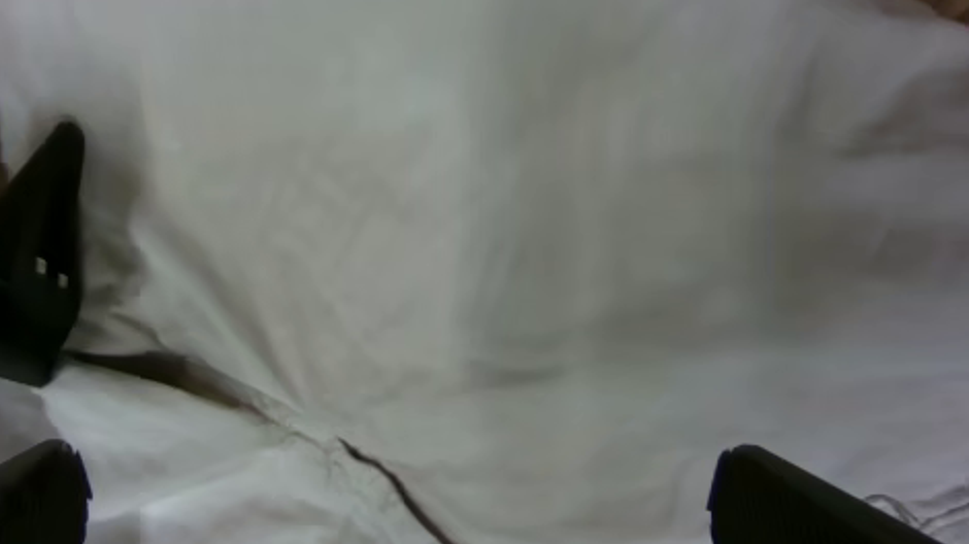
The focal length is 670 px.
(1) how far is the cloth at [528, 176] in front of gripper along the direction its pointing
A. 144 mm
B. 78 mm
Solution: A
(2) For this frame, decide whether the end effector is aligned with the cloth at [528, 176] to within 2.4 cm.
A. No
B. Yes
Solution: A
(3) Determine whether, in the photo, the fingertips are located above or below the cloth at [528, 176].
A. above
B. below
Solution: B
